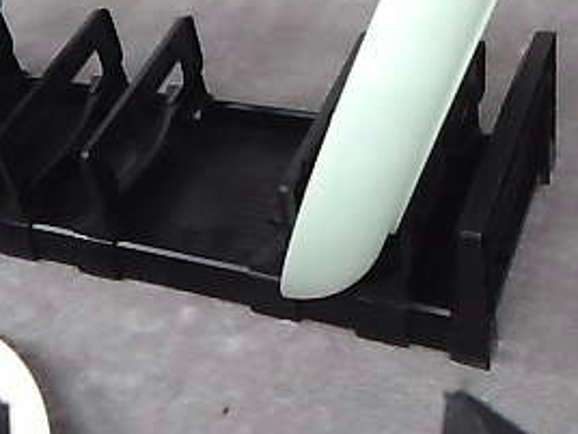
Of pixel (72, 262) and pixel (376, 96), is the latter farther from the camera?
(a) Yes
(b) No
(b)
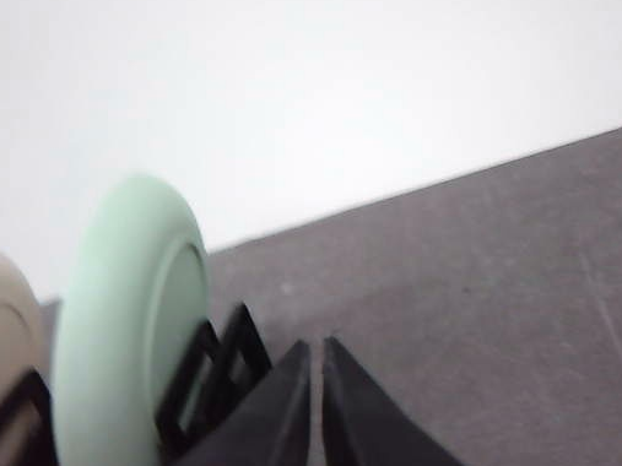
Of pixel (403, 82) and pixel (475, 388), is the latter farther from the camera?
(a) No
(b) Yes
(a)
